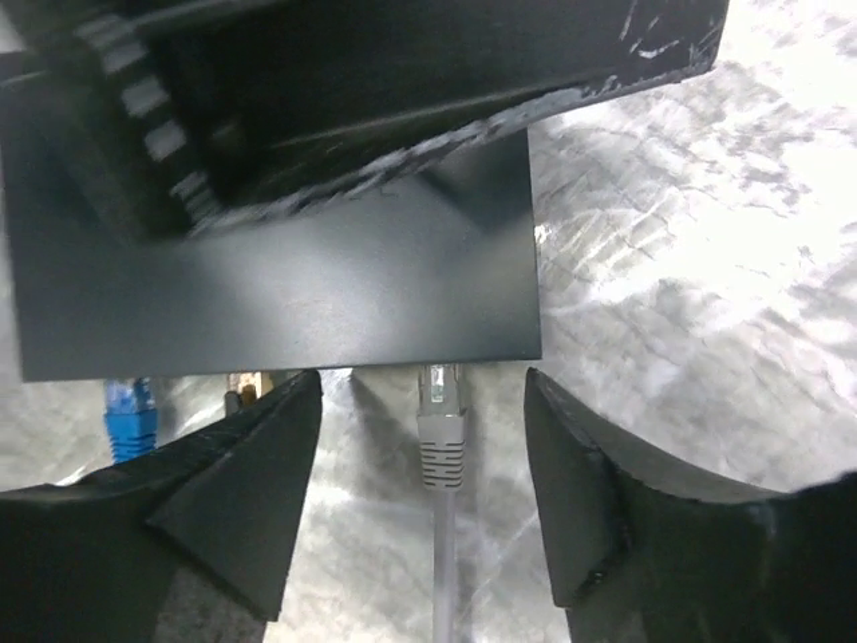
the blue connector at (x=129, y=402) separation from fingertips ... 9.4 centimetres
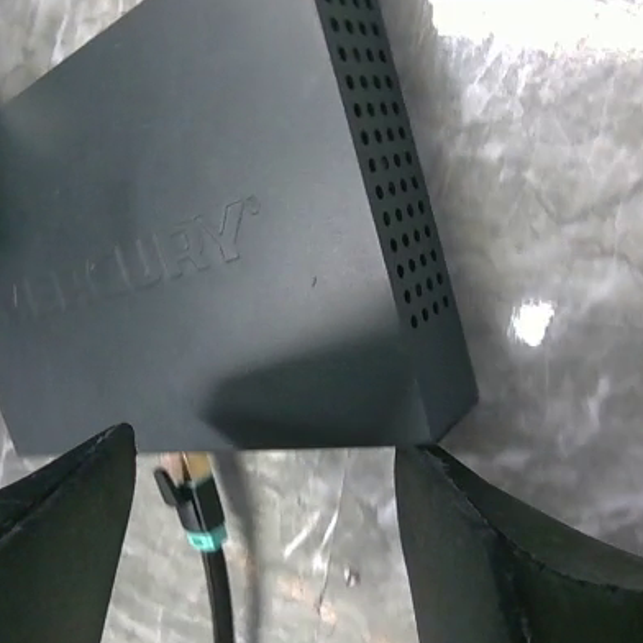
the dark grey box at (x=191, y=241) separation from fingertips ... 4.8 centimetres
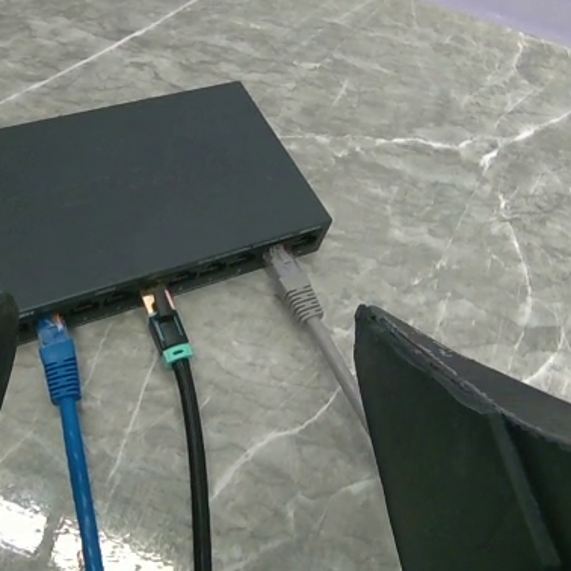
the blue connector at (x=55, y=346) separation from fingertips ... 9.5 centimetres
